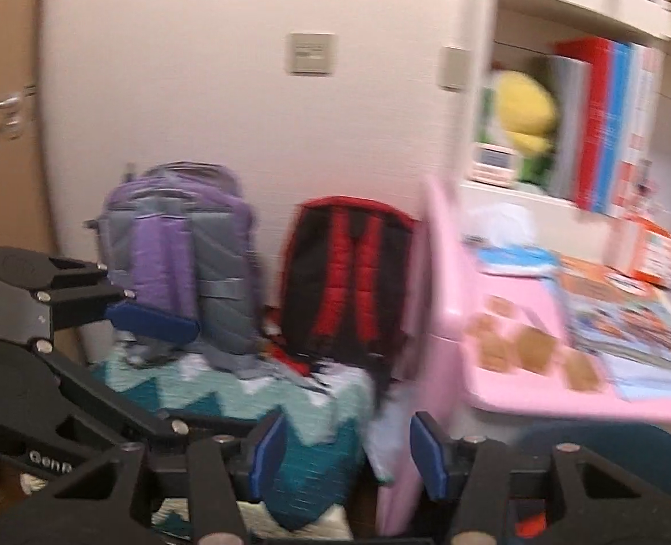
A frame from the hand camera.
Find the real distance, not the image one, between the surface at <333, 18> and the purple backpack @ <185, 239>. In inches, please. 20.0 in
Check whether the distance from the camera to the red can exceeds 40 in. no red can visible
Please report the distance between the lens and the red-and-black backpack. In inches, please. 33.6 in
